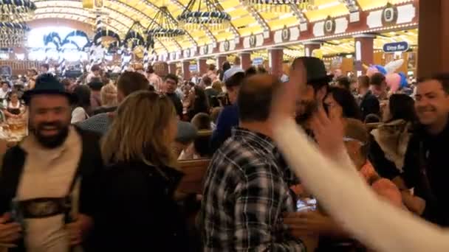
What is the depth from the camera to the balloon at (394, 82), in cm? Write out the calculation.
Opposite edges: (393, 72), (393, 93)
Physical size parallel to the image plane ≈ 32.8 cm
Apparent size = 93 − 72 = 21 px
Focal length ≈ 510 px
Distance from the camera = focal length × physical size / apparent size = 510 × 32.8 / 21 = 796.6 cm
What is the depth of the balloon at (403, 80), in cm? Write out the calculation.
Opposite edges: (400, 71), (402, 87)
Physical size parallel to the image plane ≈ 28.2 cm
Apparent size = √((402 − 400)² + (87 − 71)²) = 16 px
Distance from the camera = focal length × physical size / apparent size = 510 × 28.2 / 16 = 898.9 cm
